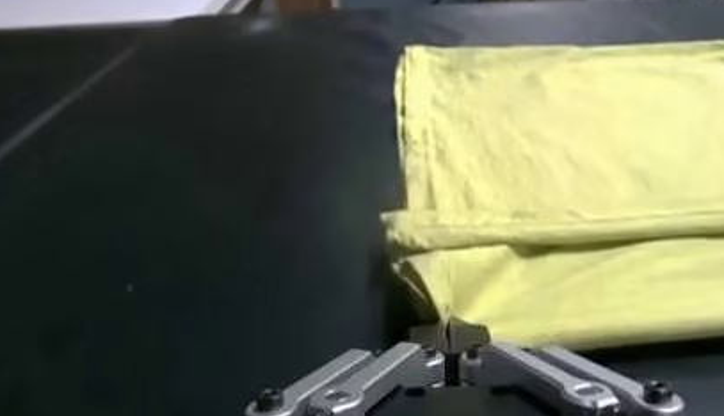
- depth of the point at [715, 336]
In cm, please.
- I'd estimate 22.3 centimeters.
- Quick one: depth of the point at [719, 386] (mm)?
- Around 203 millimeters.
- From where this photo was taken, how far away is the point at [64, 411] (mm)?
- The point at [64, 411] sits about 234 millimeters away.
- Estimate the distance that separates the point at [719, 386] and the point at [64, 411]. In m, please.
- The distance is about 0.245 meters.
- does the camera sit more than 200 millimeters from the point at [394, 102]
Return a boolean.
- True
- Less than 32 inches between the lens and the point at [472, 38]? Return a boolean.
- True
